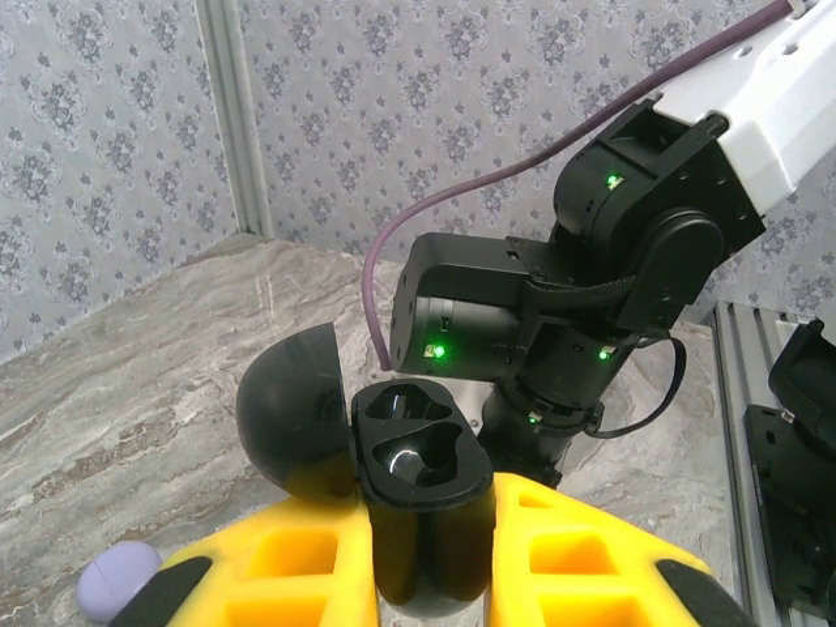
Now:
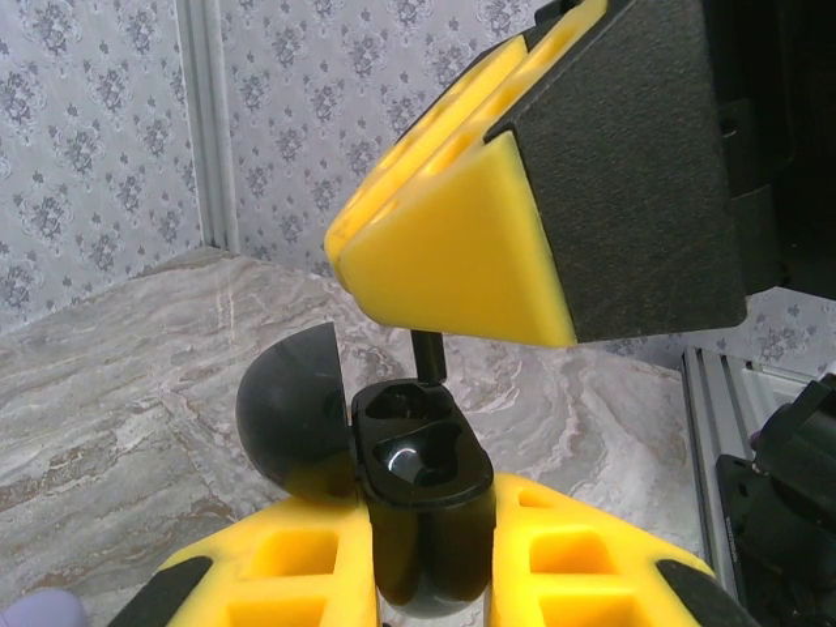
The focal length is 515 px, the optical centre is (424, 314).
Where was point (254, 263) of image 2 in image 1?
[287, 246]
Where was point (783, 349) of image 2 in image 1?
[818, 298]
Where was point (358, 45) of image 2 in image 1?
[372, 24]
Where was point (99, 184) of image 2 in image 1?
[140, 181]
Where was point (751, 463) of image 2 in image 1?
[780, 411]
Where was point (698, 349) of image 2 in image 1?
[729, 303]
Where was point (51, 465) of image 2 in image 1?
[121, 439]
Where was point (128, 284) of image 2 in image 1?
[174, 273]
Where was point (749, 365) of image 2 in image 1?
[783, 316]
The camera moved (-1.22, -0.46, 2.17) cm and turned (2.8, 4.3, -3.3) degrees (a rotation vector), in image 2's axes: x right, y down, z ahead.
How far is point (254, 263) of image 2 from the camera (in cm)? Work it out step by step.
In image 1: (287, 246)
Lens distortion: small
With the camera's turn undone = (287, 246) rotated by (-2.8, -4.3, 3.3) degrees = (249, 261)
Shift in x = 249 - 254 = -5 px, too small to triangulate
Depth by eye ≈ 76.1 cm
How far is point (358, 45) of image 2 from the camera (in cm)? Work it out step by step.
In image 1: (372, 24)
Lens distortion: small
With the camera's turn undone = (372, 24) rotated by (-2.8, -4.3, 3.3) degrees = (350, 50)
Shift in x = 350 - 358 = -8 px, too small to triangulate
Depth by eye ≈ 65.5 cm
